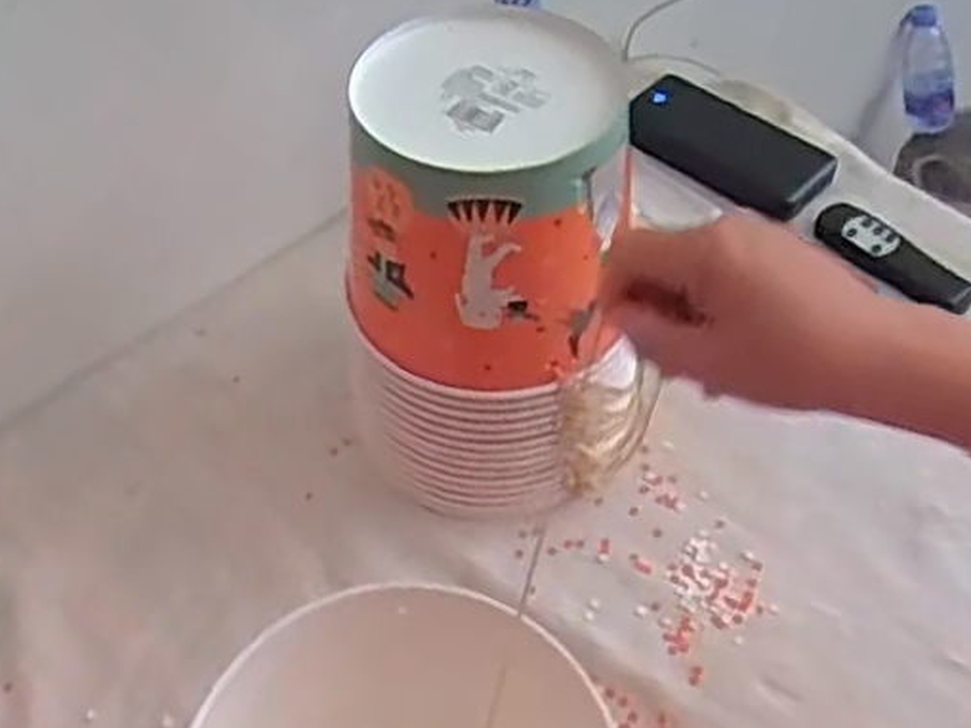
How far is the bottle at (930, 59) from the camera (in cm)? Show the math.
Edge pixels: (918, 4), (931, 132)
True span ≈ 16.0 cm
Span in pixels = √((931 - 918)² + (132 - 4)²) = 129 px
Focal length ≈ 1140 px
Distance = focal length · true span / span in pixels = 1140 · 16.0 / 129 = 141.4 cm
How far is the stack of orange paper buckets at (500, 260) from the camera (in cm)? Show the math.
Edge pixels: (471, 8), (512, 516)
True span ≈ 27.1 cm
Span in pixels = √((512 - 471)² + (516 - 8)²) = 510 px
Distance = focal length · true span / span in pixels = 1140 · 27.1 / 510 = 60.6 cm
